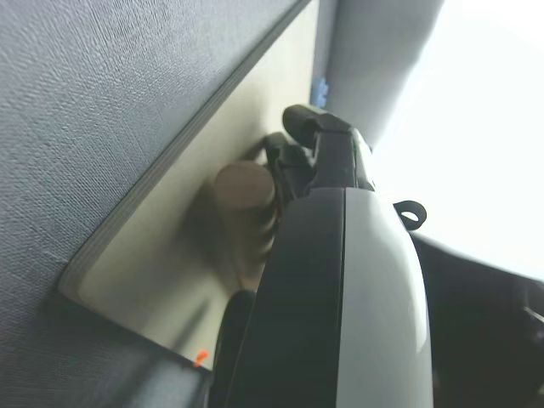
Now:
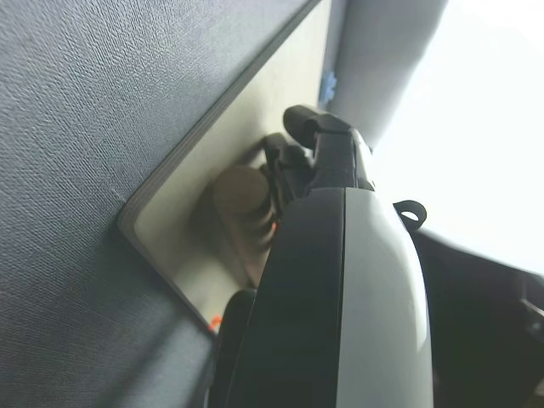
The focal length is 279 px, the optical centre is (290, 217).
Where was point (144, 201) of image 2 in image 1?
[92, 258]
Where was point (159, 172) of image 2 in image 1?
[111, 220]
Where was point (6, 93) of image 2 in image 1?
out of view
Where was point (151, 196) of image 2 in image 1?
[101, 251]
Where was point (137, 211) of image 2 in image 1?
[82, 271]
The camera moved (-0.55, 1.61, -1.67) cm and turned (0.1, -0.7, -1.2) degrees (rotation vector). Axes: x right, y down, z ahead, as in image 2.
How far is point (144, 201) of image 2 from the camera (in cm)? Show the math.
In image 1: (92, 258)
Lens distortion: small
Corrected for the turn = (92, 258) rotated by (-0.1, 0.7, 1.2) degrees = (96, 254)
Disparity in y = 254 - 201 = 53 px
Pixels from centre = 254 - 217 = 37 px
Depth = (focal length * move down - pixels from centre * move ahead) / disparity = (279 * 1.61 - 37 * (-1.67)) / 53 = (449.19 - (-61.79)) / 53 = 510.98 / 53 = 9.6 cm
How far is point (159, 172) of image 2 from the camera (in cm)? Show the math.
In image 1: (111, 220)
Lens distortion: small
Corrected for the turn = (111, 220) rotated by (-0.1, 0.7, 1.2) degrees = (116, 217)
Disparity in y = 217 - 172 = 45 px
Pixels from centre = 217 - 217 = 0 px
Depth = (focal length * move down - pixels from centre * move ahead) / disparity = (279 * 1.61 - 0 * (-1.67)) / 45 = (449.19 - 0) / 45 = 449.19 / 45 = 10.0 cm
